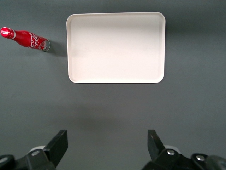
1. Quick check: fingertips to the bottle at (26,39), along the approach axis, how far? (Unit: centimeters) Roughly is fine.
30 centimeters ahead.
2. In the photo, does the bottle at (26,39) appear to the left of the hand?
yep
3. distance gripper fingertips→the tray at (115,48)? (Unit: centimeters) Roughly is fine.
Looks like 43 centimeters.
